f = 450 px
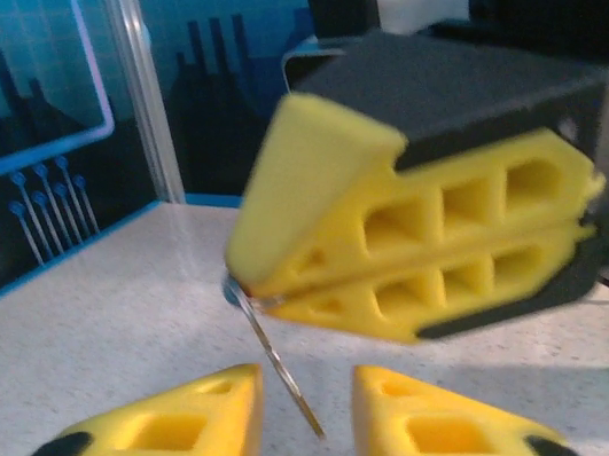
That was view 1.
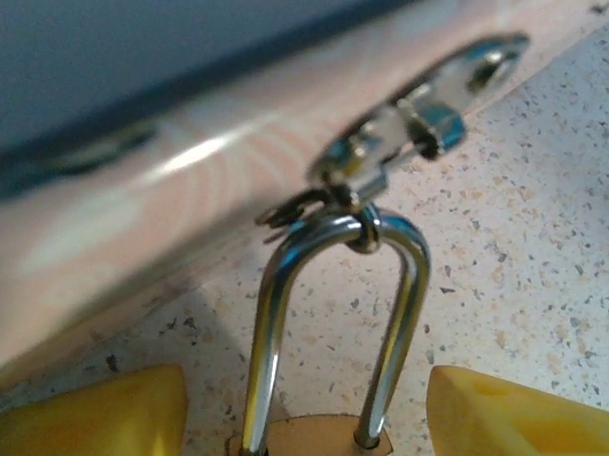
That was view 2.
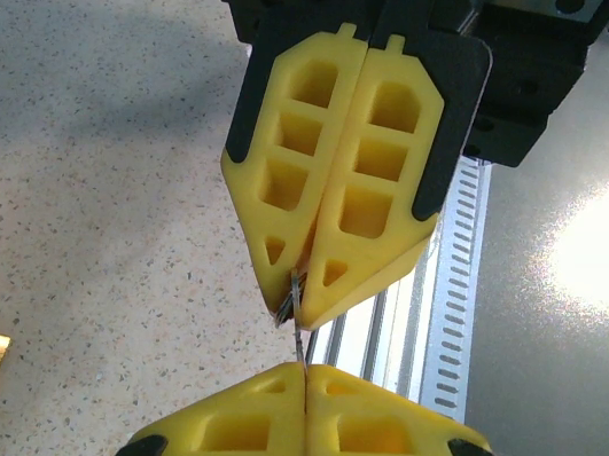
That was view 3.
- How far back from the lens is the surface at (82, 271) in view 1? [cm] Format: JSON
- {"estimate_cm": 61.6}
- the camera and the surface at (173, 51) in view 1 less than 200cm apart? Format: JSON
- {"estimate": true}
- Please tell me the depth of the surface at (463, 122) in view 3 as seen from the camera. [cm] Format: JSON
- {"estimate_cm": 9.4}
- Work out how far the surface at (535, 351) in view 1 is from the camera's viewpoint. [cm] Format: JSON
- {"estimate_cm": 38.2}
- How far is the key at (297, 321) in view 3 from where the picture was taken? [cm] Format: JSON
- {"estimate_cm": 9.8}
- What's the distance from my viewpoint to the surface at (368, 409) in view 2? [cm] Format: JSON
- {"estimate_cm": 8.2}
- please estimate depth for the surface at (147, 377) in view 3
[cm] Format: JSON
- {"estimate_cm": 28.8}
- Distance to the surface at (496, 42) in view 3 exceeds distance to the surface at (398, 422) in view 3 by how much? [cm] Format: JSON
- {"estimate_cm": 5.0}
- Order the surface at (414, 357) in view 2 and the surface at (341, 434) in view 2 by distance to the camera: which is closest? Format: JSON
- {"estimate": "surface at (341, 434) in view 2"}
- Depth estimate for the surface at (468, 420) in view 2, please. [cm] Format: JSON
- {"estimate_cm": 7.2}
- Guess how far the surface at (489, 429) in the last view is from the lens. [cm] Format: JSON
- {"estimate_cm": 34.3}
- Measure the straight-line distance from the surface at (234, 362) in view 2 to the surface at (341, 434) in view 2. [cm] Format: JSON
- {"estimate_cm": 2.8}
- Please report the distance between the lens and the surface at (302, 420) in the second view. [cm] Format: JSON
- {"estimate_cm": 9.2}
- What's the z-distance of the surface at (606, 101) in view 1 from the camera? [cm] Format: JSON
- {"estimate_cm": 6.5}
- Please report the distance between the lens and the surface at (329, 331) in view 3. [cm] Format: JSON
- {"estimate_cm": 33.4}
